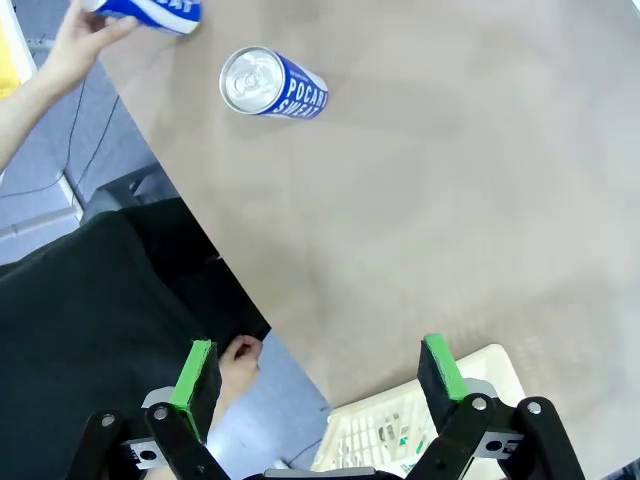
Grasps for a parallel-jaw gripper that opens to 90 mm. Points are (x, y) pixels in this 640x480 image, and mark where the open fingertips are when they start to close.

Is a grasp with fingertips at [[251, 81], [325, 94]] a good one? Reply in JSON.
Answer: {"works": false, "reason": "finger_hits_object"}

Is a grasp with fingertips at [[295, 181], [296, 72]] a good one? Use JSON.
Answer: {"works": false, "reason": "finger_hits_object"}

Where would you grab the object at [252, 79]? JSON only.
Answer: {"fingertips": [[252, 127], [281, 42]]}

